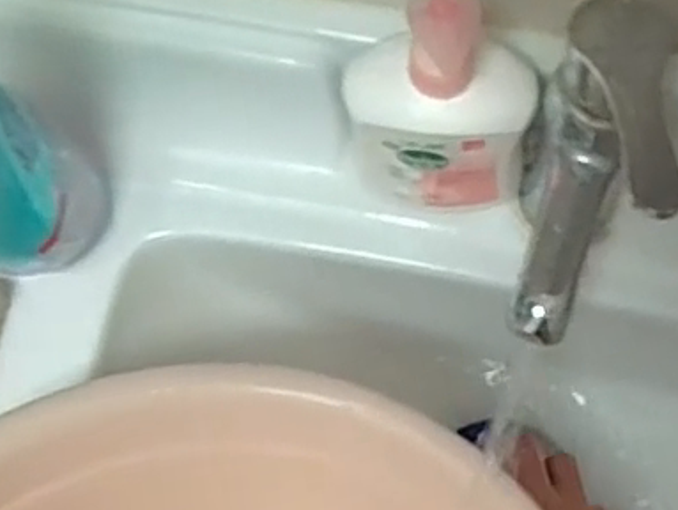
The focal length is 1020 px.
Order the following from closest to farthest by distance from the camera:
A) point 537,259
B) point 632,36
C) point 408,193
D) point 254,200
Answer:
point 632,36, point 537,259, point 408,193, point 254,200

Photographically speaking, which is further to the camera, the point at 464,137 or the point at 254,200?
the point at 254,200

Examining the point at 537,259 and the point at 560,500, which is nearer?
the point at 537,259

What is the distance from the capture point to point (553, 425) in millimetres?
700

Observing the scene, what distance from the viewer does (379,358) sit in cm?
67.9

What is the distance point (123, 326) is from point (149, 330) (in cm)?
1.6

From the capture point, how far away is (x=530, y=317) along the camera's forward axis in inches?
18.00

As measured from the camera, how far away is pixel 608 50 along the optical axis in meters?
0.412

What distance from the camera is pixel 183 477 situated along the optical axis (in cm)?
58.6

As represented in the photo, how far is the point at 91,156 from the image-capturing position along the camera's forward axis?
0.630m

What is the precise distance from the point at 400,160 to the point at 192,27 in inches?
5.88

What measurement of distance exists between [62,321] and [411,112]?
464 millimetres

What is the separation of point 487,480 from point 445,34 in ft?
0.670

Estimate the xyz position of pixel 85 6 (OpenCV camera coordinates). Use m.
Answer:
(-0.143, -0.142, 0.589)

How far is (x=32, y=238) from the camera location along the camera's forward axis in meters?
0.532

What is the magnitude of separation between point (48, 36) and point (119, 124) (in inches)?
2.58

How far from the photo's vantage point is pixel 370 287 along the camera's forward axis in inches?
25.88

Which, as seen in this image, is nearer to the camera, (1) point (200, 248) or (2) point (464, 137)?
(2) point (464, 137)

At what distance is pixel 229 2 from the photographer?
1.852 ft

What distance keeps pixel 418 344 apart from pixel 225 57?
0.228m

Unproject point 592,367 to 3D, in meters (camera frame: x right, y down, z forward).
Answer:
(0.171, 0.076, 0.683)

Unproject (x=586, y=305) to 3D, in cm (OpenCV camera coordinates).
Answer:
(16.6, 3.4, 67.6)

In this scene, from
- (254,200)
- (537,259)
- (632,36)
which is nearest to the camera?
(632,36)
